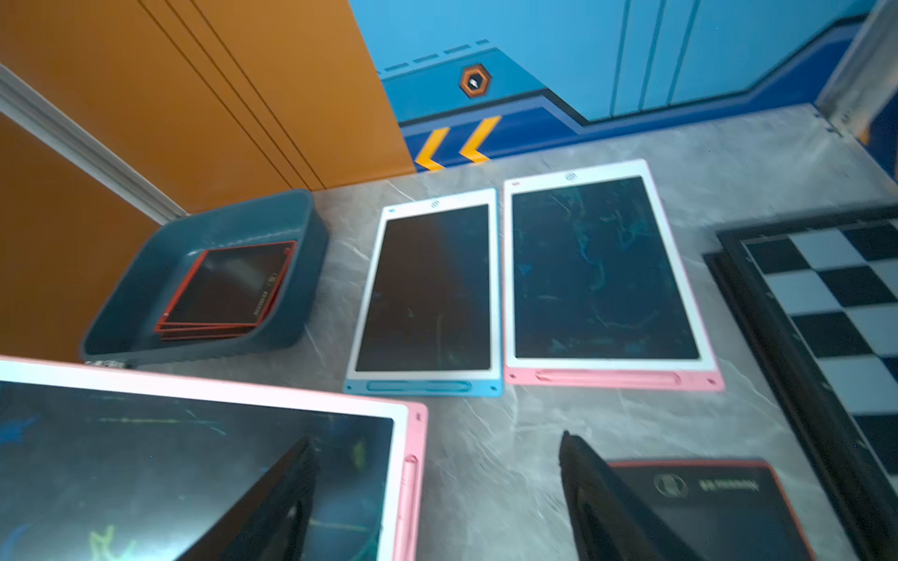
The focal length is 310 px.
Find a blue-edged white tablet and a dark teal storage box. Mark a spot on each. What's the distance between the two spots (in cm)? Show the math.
Blue-edged white tablet: pixel (425, 341), depth: about 38.2 cm
Dark teal storage box: pixel (282, 217), depth: about 54.5 cm
Offset in the image plane: about 30.6 cm
Depth offset = 54.5 - 38.2 = 16.3 cm
Distance = sqrt(offset in the image plane^2 + depth offset^2) = sqrt(30.6^2 + 16.3^2) = 34.7 cm
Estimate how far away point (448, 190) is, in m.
0.517
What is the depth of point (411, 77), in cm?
46.1
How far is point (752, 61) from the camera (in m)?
0.399
